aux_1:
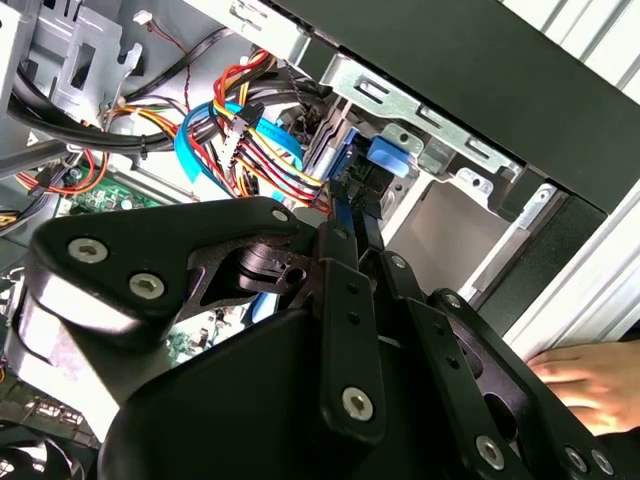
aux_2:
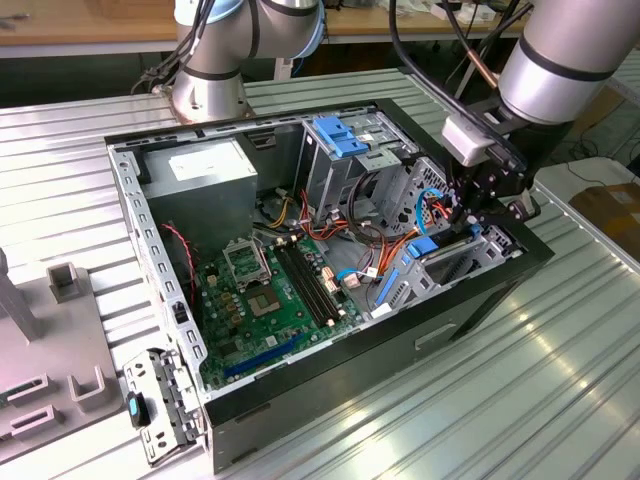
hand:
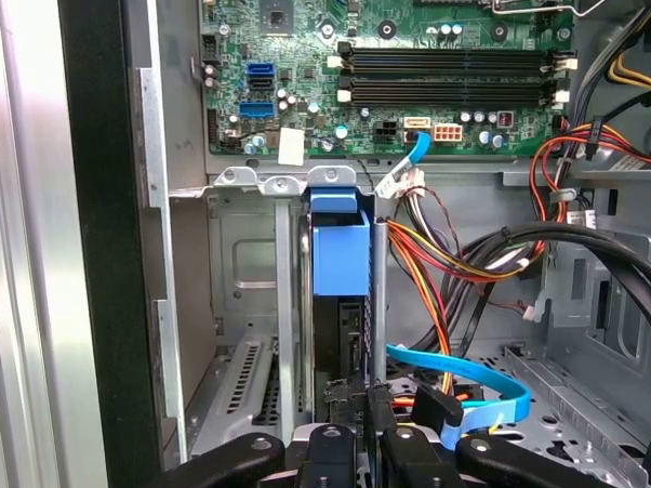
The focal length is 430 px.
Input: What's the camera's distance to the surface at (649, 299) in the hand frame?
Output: Its depth is about 0.202 m.
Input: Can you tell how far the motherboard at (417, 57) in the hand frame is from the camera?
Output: Around 0.281 m.
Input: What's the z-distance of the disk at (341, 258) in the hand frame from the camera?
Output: Somewhere near 0.160 m.
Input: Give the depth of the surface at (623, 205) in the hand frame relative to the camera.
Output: 0.241 m, roughly.
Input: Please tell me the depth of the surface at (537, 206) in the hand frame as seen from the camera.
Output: The depth is 0.290 m.
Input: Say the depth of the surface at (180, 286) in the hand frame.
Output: Roughly 0.236 m from the viewpoint.
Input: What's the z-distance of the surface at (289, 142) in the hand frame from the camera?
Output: Approximately 0.250 m.
